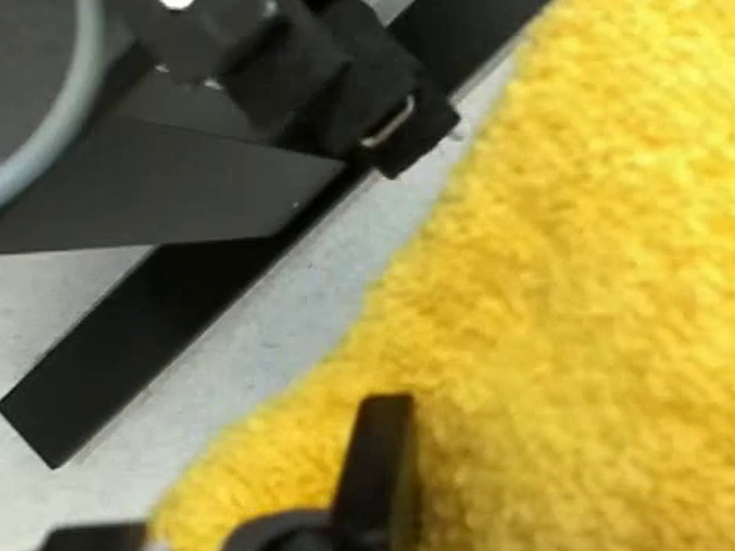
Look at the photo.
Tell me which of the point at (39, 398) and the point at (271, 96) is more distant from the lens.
the point at (39, 398)
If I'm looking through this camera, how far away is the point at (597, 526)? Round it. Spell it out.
fourteen centimetres
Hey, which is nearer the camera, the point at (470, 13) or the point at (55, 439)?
the point at (470, 13)
